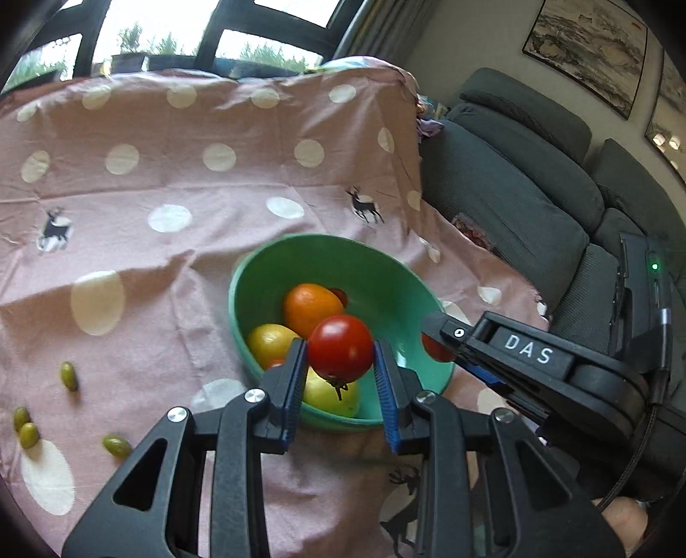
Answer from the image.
Input: Which side of the image has the pink spotted cloth at (160,179) in it, left or right?
Output: left
Input: To push the pink spotted cloth at (160,179) off the nearer of the photo's left and right edges, which side of it do I poke, right or left?
Output: right
